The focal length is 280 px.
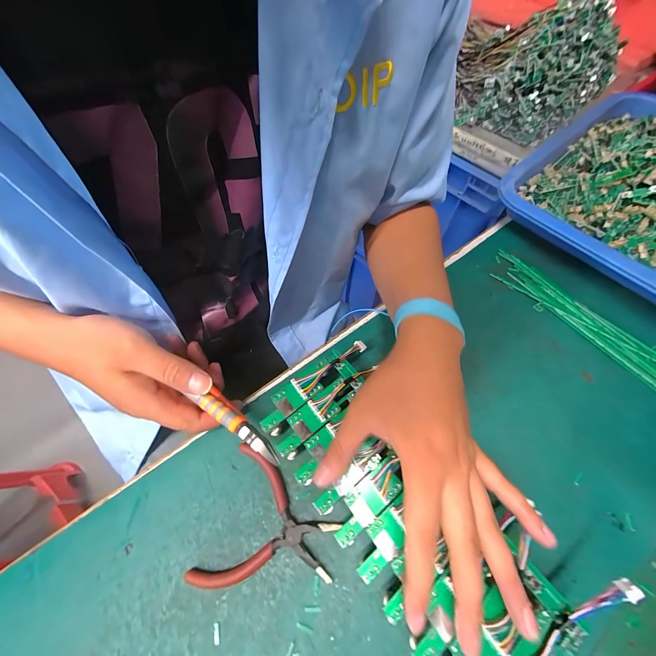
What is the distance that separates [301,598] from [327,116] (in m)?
0.356

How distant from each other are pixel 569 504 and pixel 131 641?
376 millimetres

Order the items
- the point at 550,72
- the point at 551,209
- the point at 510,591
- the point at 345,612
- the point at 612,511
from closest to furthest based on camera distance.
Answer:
1. the point at 510,591
2. the point at 345,612
3. the point at 612,511
4. the point at 551,209
5. the point at 550,72

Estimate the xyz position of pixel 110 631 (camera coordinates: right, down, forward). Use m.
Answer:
(-0.164, 0.229, 0.214)

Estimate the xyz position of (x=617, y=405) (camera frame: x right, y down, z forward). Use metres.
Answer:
(0.295, 0.079, 0.289)

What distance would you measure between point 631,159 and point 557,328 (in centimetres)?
24.5

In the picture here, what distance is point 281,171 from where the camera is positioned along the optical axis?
0.656 ft

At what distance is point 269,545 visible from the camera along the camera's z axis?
23.1cm

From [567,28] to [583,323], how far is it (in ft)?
1.466

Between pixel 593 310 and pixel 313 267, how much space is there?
33.4 cm

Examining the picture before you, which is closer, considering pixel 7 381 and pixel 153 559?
pixel 153 559

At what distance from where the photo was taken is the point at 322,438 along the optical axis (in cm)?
24.0

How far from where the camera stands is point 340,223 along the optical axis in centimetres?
27.5

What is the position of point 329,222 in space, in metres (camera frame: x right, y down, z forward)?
(0.001, -0.099, 0.267)

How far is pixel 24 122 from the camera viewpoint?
0.131m

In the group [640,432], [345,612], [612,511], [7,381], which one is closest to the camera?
[345,612]

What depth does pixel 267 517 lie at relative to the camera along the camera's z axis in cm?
24.8

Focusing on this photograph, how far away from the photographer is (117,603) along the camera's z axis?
8.74 inches

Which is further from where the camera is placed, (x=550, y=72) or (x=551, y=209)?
(x=550, y=72)

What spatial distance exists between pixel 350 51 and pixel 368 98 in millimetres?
38

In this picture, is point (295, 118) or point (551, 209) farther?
point (551, 209)

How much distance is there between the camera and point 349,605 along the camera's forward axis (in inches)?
8.67

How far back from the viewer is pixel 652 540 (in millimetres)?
233
